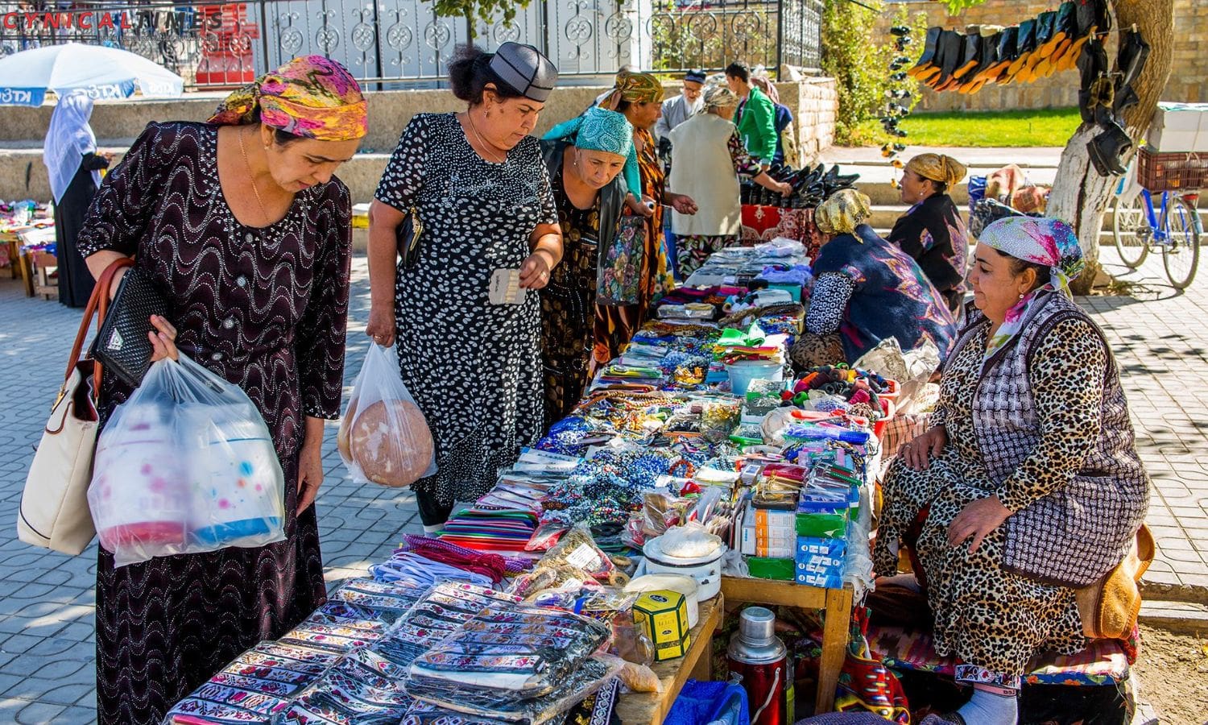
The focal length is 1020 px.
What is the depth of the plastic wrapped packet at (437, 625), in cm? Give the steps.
Edge pixels: (370, 666), (488, 588)
True size ≈ 29.2 cm
Apparent size = √((488 - 370)² + (666 - 588)²) = 141 px
Distance = focal length · true size / apparent size = 1020 · 29.2 / 141 = 211.2 cm
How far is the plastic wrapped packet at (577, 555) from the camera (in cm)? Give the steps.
Edge pixels: (542, 556), (626, 579)
True size ≈ 21.7 cm
Apparent size = √((626 - 542)² + (579 - 556)²) = 87 px
Distance = focal length · true size / apparent size = 1020 · 21.7 / 87 = 254.4 cm
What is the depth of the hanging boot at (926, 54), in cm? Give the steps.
Edge pixels: (940, 27), (916, 78)
True size ≈ 40.8 cm
Apparent size = √((940 - 916)² + (78 - 27)²) = 56 px
Distance = focal length · true size / apparent size = 1020 · 40.8 / 56 = 743.1 cm
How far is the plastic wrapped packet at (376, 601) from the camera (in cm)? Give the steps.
Edge pixels: (319, 610), (422, 592)
True size ≈ 23.8 cm
Apparent size = √((422 - 319)² + (610 - 592)²) = 105 px
Distance = focal length · true size / apparent size = 1020 · 23.8 / 105 = 231.2 cm
